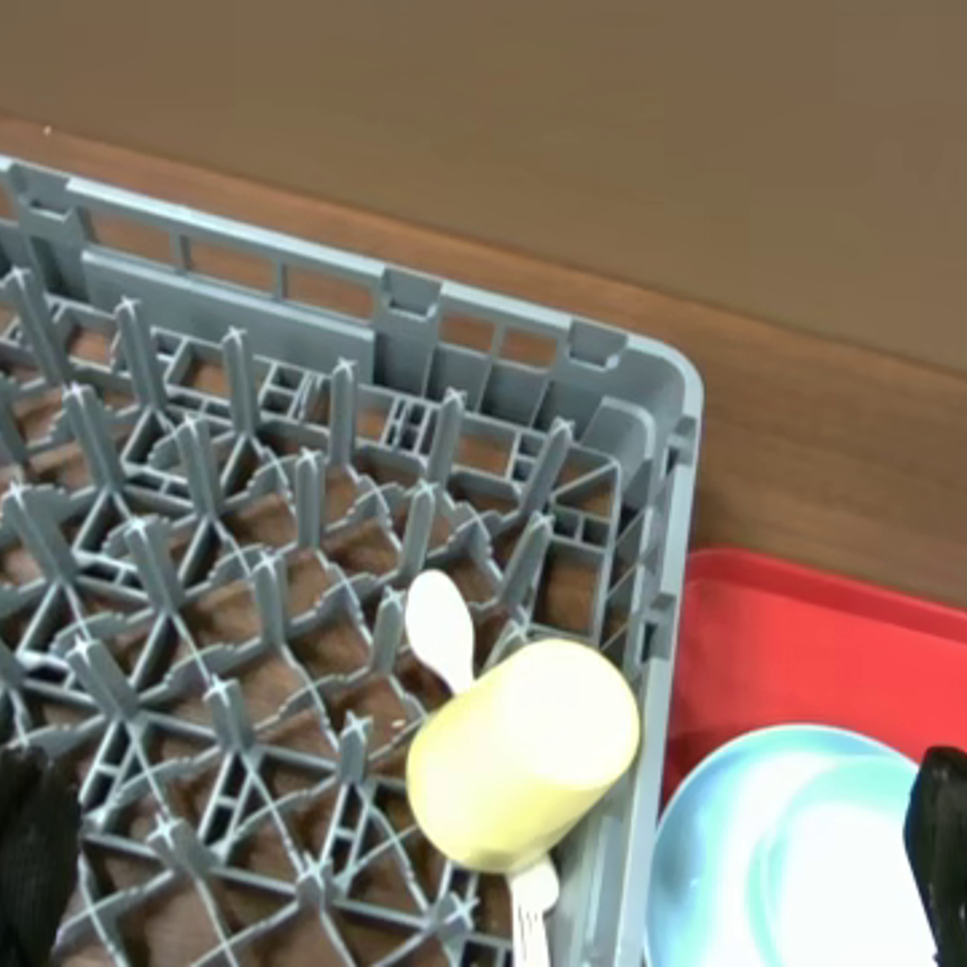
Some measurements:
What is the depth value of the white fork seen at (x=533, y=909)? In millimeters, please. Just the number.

359

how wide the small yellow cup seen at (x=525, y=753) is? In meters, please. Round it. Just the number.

0.06

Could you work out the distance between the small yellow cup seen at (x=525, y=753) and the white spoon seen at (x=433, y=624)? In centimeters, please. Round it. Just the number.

11

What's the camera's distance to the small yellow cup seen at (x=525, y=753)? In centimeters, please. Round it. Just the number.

30

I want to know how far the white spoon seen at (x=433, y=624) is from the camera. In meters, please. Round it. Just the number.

0.41

